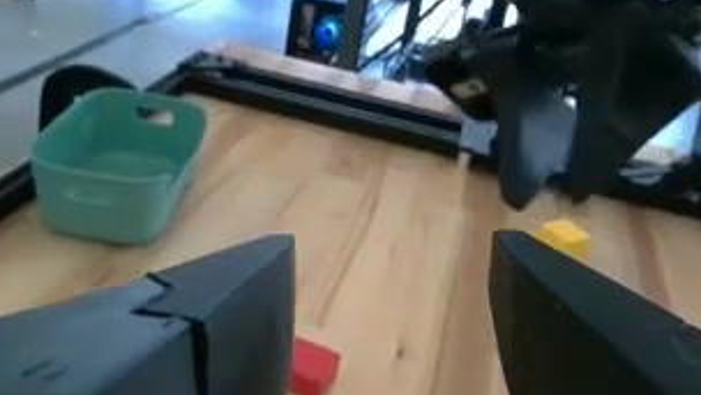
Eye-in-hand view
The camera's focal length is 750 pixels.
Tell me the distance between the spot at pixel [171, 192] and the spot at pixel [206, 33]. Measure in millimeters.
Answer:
3283
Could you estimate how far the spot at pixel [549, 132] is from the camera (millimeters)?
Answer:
332
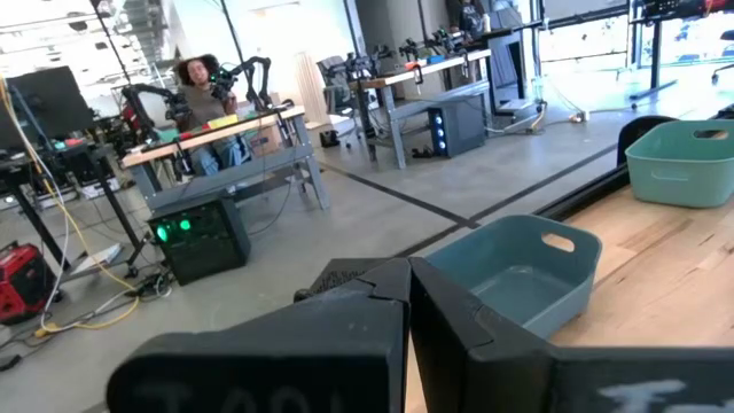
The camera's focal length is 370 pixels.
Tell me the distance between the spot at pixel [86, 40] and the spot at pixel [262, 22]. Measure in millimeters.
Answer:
1985
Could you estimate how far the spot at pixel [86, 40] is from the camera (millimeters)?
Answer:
4219
